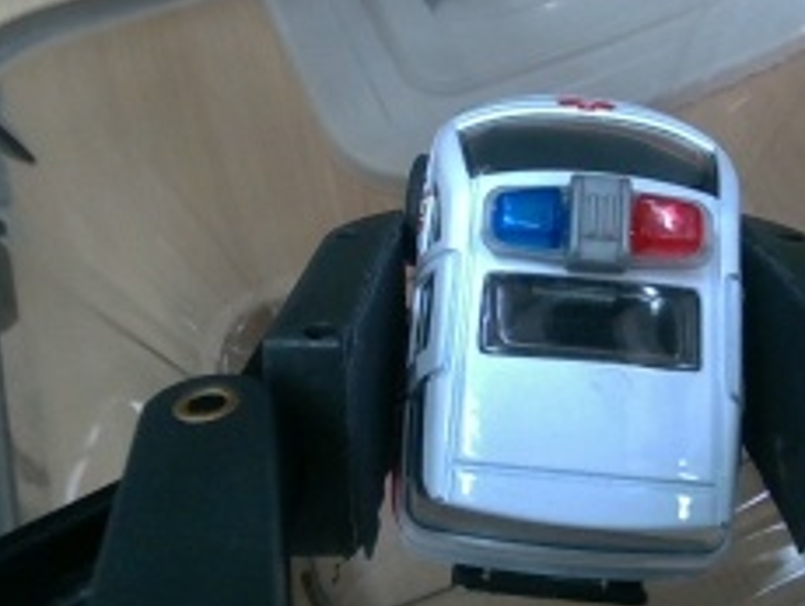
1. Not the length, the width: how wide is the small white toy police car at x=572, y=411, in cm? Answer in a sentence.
Width-wise, the small white toy police car at x=572, y=411 comes in at 3.7cm.
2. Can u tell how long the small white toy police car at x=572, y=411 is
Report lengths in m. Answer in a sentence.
The maximum extent of the small white toy police car at x=572, y=411 is roughly 0.059m.
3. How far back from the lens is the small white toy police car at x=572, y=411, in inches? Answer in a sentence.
Relative to the camera, the small white toy police car at x=572, y=411 sits at a depth of 3.2in.
